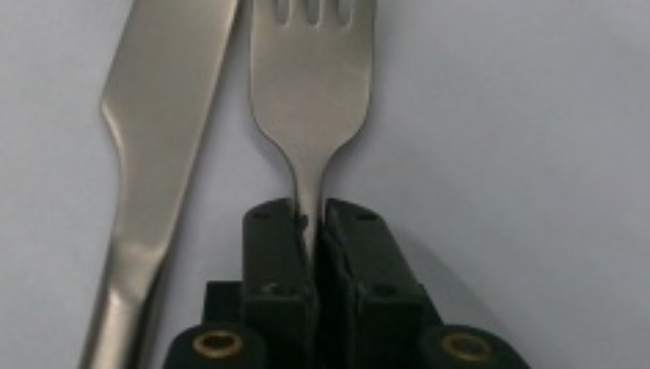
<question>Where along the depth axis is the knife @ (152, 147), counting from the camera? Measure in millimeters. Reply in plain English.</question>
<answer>In camera coordinates, the knife @ (152, 147) has a depth of 111 mm.</answer>
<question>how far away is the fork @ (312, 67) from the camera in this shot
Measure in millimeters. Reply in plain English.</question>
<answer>The fork @ (312, 67) is at a depth of 96 mm.</answer>
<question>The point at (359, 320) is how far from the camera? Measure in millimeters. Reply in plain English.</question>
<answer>Relative to the camera, the point at (359, 320) sits at a depth of 73 mm.</answer>
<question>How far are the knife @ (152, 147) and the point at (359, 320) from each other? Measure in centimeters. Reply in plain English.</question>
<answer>The vector from the knife @ (152, 147) to the point at (359, 320) has a length of 5.8 cm.</answer>
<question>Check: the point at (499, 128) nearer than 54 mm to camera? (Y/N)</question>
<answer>N</answer>
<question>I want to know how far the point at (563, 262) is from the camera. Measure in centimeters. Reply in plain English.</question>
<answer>The point at (563, 262) appears at a camera distance of 11.9 cm.</answer>
